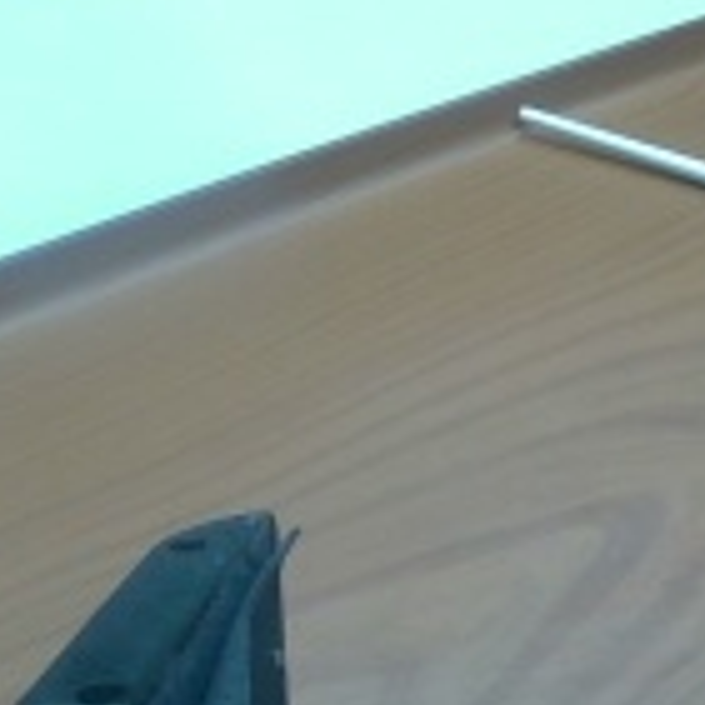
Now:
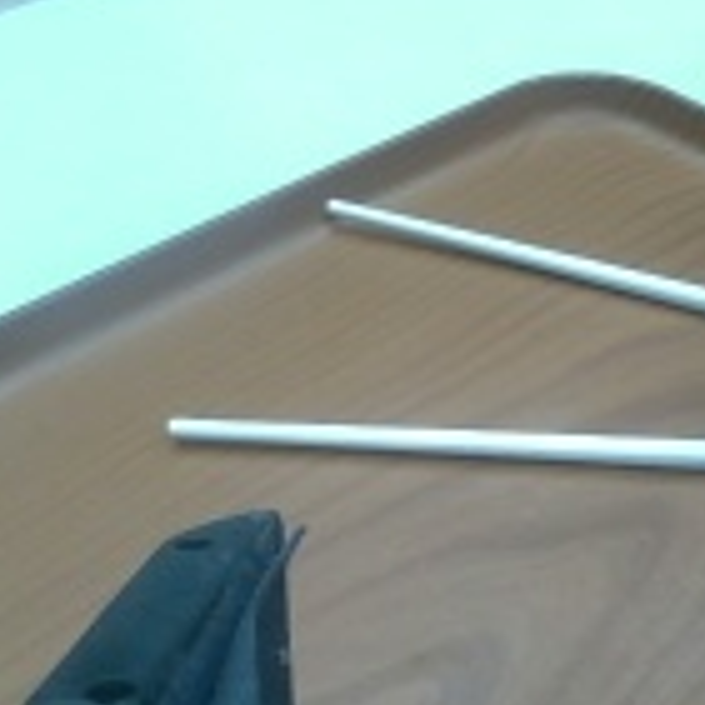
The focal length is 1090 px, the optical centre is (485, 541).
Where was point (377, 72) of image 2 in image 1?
out of view
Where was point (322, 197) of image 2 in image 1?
[515, 104]
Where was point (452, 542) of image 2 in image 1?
[619, 417]
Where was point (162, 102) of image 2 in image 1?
[368, 10]
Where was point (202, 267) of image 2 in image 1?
[403, 159]
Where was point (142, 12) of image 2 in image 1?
out of view
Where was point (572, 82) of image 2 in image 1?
out of view
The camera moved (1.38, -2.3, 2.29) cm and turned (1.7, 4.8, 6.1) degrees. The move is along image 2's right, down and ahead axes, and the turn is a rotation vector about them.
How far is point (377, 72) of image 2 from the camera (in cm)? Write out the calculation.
In image 1: out of view, so can't triangulate
Depth ≈ 35.9 cm
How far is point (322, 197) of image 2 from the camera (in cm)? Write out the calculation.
In image 1: (515, 104)
Lens distortion: small
Without the rotation = (515, 104) rotated by (-1.7, -4.8, -6.1) degrees = (379, 144)
Disparity in x = 379 - 322 = 57 px
Pixels from centre = 379 - 485 = -106 px
Depth = (focal length · move right - pixels from centre · move ahead) / disparity = (1090 · 1.38 - (-106) · 2.29) / 57 = (1504.2 - (-242.74)) / 57 = 1746.94 / 57 = 30.6 cm
